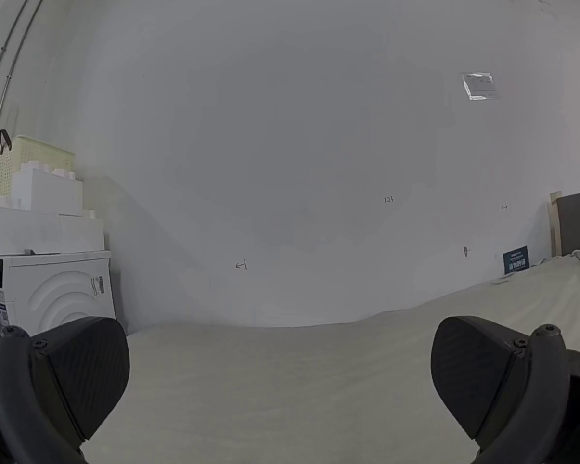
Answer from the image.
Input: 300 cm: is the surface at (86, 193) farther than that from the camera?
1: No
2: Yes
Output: 1: No
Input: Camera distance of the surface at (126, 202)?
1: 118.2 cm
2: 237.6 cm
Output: 1: 118.2 cm
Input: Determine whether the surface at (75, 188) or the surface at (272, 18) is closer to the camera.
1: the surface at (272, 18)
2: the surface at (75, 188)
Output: 2: the surface at (75, 188)
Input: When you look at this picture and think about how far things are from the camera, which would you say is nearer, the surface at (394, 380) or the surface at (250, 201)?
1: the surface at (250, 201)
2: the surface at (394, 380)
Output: 2: the surface at (394, 380)
